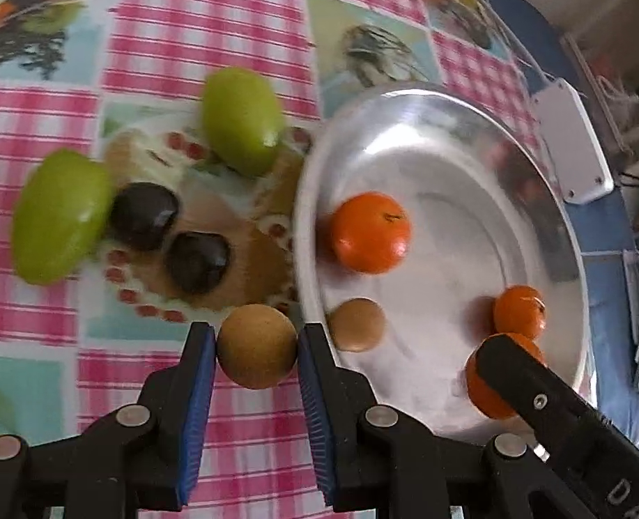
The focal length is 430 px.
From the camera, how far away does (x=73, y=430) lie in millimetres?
141

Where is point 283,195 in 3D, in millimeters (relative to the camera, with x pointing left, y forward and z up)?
(18, 215, 32)

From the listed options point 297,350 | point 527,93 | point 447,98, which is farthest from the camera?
point 527,93

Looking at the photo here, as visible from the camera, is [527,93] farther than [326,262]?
Yes

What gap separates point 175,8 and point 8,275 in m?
0.181

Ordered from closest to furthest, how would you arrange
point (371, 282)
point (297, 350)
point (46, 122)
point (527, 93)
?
point (297, 350), point (46, 122), point (371, 282), point (527, 93)

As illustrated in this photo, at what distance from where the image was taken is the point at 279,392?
0.187 m

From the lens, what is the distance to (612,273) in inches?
14.89

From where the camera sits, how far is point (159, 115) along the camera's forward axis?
19.4 cm

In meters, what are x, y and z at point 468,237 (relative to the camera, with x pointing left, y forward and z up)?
(-0.099, 0.272, 0.013)

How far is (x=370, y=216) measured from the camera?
19.7 centimetres

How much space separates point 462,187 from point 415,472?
248 millimetres

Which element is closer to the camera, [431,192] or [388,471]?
[388,471]

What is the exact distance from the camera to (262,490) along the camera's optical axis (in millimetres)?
170

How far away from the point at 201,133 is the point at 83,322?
0.108 meters

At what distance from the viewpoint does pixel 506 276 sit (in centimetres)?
28.2

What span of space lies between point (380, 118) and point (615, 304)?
0.333m

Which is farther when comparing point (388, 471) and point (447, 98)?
point (447, 98)

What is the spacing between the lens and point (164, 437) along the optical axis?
2.75 inches

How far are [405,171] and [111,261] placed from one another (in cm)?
17.8

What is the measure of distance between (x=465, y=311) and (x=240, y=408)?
150 mm

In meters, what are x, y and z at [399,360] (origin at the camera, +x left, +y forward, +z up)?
(-0.043, 0.221, -0.054)

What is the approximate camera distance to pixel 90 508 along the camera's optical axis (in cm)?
4.8
